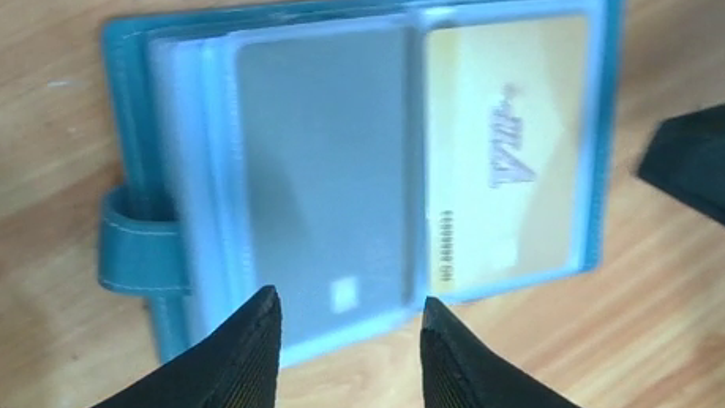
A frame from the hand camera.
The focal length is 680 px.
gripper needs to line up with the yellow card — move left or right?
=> right
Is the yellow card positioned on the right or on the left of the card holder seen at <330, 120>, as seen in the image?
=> right
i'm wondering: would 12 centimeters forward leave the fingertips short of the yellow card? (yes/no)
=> no
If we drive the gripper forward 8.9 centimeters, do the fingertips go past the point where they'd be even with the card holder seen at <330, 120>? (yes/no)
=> yes
